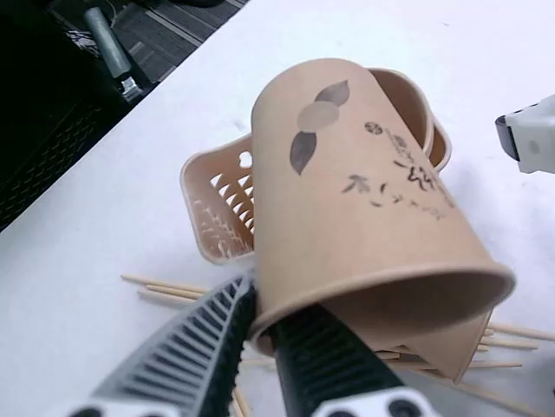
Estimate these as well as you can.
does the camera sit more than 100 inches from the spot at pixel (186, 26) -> No.
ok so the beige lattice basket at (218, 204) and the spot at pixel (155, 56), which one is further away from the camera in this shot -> The spot at pixel (155, 56), by depth.
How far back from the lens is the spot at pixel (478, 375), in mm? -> The spot at pixel (478, 375) sits about 292 millimetres away.
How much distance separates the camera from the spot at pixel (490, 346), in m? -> That's 0.295 metres.
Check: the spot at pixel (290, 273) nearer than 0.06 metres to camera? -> No.
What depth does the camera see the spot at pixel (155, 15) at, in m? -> I'd estimate 1.398 metres.
